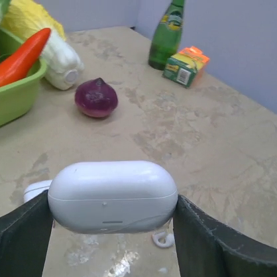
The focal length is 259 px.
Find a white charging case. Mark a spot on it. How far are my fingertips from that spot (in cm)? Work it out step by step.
Where the fingertips would meet: pixel (112, 203), depth ≈ 14.8 cm
White charging case: pixel (113, 195), depth ≈ 12.4 cm
Ahead = object depth - fingertip depth = 12.4 - 14.8 = -2.4 cm
Right of the fingertips ≈ 0.2 cm
Down from the fingertips ≈ -0.8 cm
Distance = sqrt(ahead^2 + right^2 + down^2) = sqrt((-2.4)^2 + 0.2^2 + (-0.8)^2) = 2.5 cm
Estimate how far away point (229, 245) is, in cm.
8.0
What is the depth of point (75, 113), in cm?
46.0
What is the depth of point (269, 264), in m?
0.052
